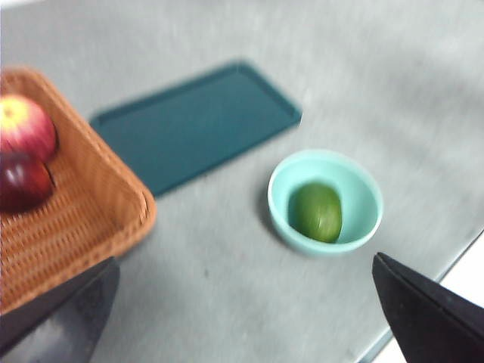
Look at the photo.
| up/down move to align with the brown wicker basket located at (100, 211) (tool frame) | down by 93mm |
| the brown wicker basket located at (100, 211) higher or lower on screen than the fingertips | higher |
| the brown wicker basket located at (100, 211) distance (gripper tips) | 305mm |
